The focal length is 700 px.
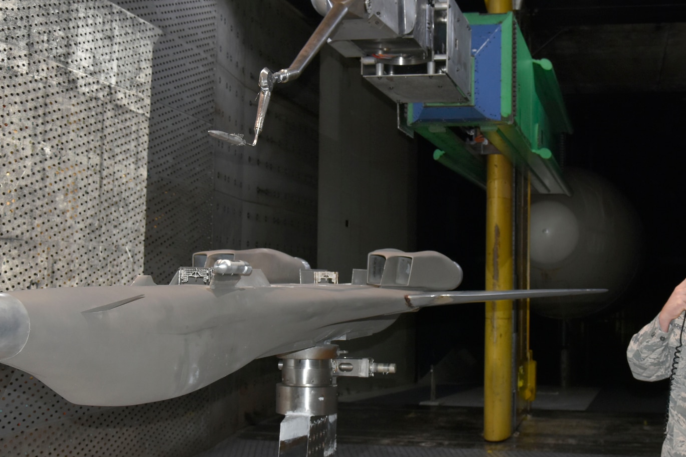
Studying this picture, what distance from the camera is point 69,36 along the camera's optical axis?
14.6ft

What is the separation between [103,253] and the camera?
183 inches

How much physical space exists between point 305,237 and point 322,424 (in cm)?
582

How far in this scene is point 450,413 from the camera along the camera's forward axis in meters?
7.58

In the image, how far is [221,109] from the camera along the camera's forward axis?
6230 mm

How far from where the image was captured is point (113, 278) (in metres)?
4.76

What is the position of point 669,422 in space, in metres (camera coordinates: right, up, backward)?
(1.18, -0.70, -2.46)

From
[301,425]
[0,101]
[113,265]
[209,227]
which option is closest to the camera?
[301,425]

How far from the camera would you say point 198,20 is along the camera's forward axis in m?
5.87

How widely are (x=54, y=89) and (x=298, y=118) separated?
3.72 m

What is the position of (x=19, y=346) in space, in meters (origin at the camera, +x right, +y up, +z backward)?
(-0.52, -0.19, -1.16)

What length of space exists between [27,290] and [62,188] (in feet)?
11.2

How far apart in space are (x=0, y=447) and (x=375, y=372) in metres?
2.75

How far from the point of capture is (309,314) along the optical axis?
1822 mm

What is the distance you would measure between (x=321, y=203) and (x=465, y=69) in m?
4.04

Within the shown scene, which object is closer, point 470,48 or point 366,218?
point 470,48

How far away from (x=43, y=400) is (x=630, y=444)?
4664 millimetres

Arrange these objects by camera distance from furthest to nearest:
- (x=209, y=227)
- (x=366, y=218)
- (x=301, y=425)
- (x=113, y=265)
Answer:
(x=366, y=218) > (x=209, y=227) > (x=113, y=265) > (x=301, y=425)

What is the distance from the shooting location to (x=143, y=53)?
5.17m

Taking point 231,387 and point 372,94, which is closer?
point 231,387

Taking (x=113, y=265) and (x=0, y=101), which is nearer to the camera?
(x=0, y=101)

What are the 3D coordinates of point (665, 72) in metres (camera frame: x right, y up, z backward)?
(4.83, 2.34, -10.26)

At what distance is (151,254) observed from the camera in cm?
517
